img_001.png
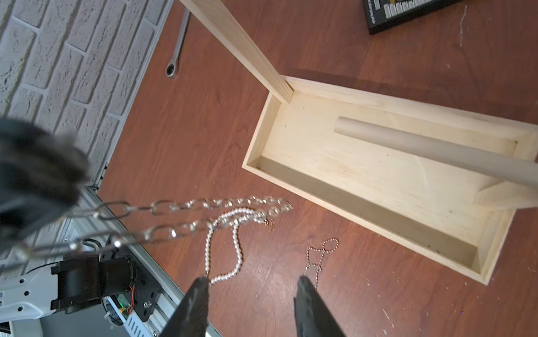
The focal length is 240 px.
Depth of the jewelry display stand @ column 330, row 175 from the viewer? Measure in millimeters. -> The depth is 350 mm.
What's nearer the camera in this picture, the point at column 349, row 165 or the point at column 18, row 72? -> The point at column 349, row 165, it seems.
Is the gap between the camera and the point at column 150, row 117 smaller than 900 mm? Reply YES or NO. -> YES
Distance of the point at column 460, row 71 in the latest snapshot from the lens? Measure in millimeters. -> That's 305 mm.
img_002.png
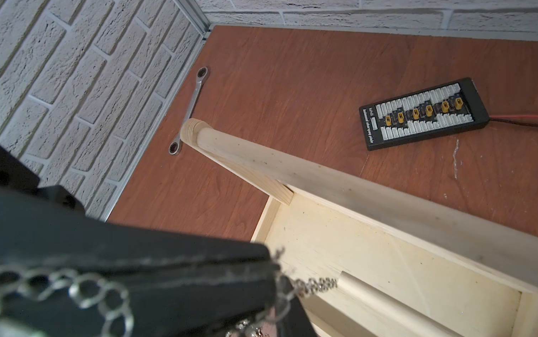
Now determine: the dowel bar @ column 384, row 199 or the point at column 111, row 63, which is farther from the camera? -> That's the point at column 111, row 63.
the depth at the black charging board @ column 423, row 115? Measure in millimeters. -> 352 mm, roughly.
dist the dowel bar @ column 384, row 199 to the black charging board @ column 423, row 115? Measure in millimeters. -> I get 290 mm.
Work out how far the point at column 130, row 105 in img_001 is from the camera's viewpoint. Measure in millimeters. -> Roughly 623 mm.
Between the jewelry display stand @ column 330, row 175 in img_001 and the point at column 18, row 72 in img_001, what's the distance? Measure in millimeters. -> Approximately 635 mm.
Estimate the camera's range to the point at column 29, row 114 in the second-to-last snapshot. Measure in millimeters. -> The camera is 481 mm from the point at column 29, row 114 in the second-to-last snapshot.
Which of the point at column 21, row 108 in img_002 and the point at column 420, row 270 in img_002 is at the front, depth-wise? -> That's the point at column 420, row 270 in img_002.
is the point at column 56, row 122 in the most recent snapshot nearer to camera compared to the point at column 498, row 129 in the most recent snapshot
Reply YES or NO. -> NO
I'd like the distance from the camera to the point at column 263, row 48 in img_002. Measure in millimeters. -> 538 mm from the camera.
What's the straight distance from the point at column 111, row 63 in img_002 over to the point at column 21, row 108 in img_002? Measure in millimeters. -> 198 mm
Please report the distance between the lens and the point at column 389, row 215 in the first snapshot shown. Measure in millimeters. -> Roughly 315 mm from the viewpoint.
